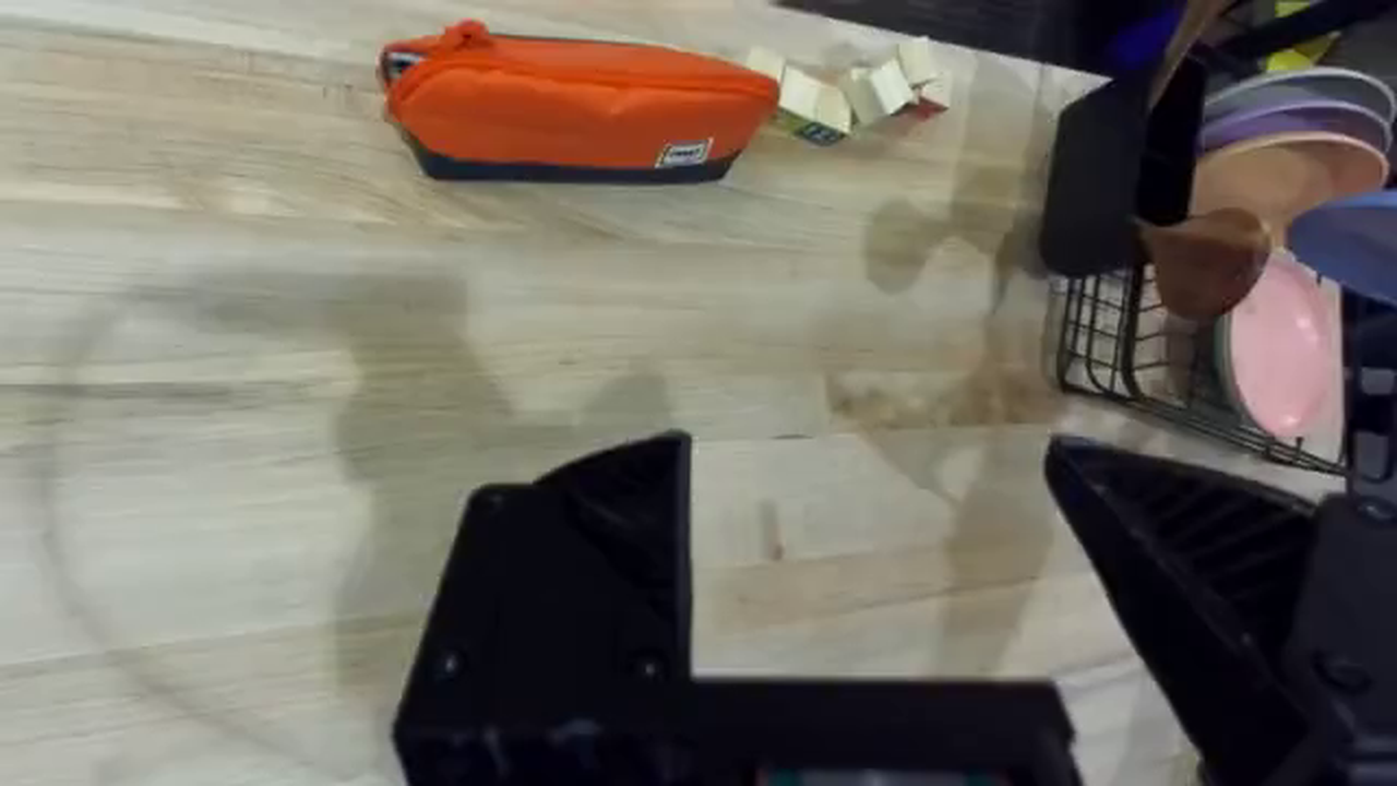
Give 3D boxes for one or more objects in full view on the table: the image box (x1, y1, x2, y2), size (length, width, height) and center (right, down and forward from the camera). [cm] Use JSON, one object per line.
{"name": "orange pencil case", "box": [380, 22, 779, 183], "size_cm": [21.5, 6.3, 9.5], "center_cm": [-7.1, -16.4, 47.4]}
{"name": "small wooden block", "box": [840, 59, 915, 124], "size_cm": [3.8, 3.1, 6.1], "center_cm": [11.9, -21.4, 58.6]}

